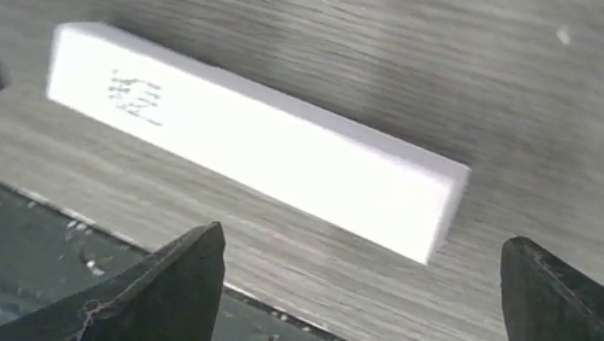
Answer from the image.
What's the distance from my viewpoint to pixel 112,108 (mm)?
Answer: 226
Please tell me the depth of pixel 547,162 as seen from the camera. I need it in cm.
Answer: 18.7
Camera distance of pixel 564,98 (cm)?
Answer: 18.1
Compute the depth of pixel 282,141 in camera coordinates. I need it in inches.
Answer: 7.8
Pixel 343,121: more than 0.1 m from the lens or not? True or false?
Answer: True.
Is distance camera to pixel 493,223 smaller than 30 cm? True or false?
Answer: True.
